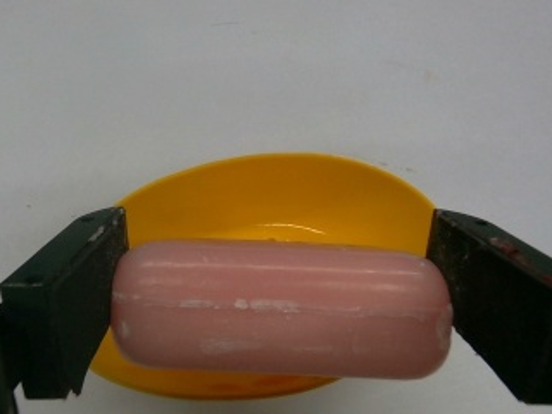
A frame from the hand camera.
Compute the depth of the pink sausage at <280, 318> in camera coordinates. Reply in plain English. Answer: I'd estimate 3.0 in.
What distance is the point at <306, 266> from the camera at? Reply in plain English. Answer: It's 3.2 in away.
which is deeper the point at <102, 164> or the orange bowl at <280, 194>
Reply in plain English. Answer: Probably the point at <102, 164>.
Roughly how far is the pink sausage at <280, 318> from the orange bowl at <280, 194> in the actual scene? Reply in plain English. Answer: 2.9 in
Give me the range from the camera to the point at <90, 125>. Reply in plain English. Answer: 7.8 in, roughly.
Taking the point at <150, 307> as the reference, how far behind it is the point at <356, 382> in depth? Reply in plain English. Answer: The point at <356, 382> sits 3.3 in further back.
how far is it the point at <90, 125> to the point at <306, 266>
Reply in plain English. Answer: I get 6.8 in.
